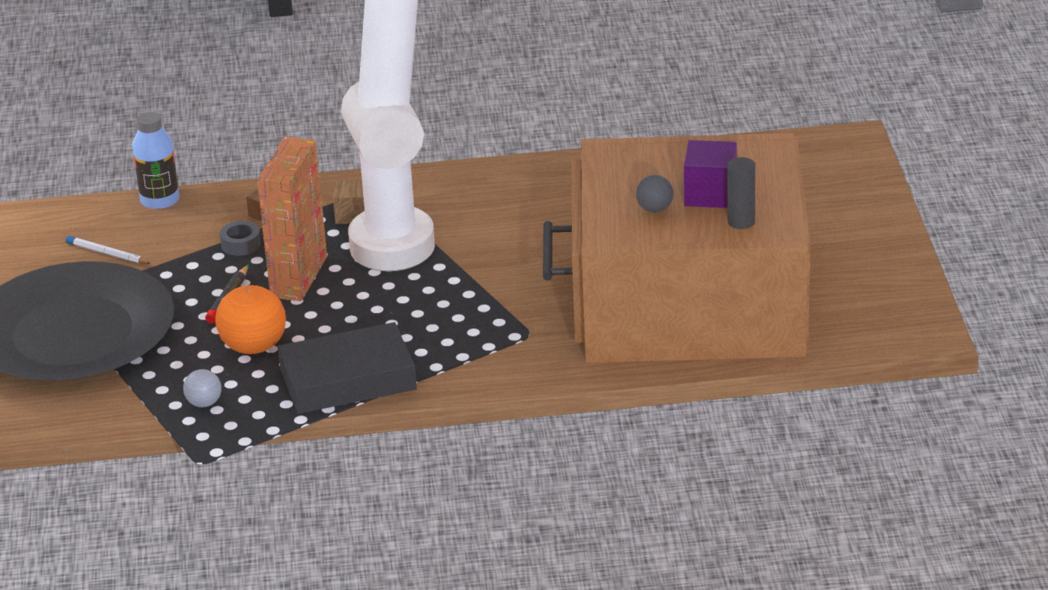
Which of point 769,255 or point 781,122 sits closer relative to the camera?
point 769,255

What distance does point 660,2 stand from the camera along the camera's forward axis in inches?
215.20

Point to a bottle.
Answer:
(155, 163)

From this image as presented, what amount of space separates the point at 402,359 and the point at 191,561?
103.0cm

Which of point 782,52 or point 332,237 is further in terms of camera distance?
point 782,52

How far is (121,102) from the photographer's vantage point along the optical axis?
5.244 metres

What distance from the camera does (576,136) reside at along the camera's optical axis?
199.86 inches

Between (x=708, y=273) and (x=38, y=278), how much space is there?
0.825m

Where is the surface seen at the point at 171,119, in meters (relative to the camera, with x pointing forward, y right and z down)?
(5.185, -0.640, -0.319)

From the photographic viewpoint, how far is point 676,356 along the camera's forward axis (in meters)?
3.272

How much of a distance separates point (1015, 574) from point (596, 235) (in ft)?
3.719

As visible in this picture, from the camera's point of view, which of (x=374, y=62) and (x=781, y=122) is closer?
(x=374, y=62)

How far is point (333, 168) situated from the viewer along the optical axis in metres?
5.022

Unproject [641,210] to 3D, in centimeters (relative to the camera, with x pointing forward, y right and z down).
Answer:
(325.8, 13.5, -9.6)

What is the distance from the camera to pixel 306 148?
3.364 meters

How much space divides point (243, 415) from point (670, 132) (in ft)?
6.522

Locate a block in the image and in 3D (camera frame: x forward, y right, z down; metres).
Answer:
(707, 173), at (3.231, 0.208, -0.138)

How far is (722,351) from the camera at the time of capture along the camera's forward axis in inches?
128.61

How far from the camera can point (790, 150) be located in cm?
335.0
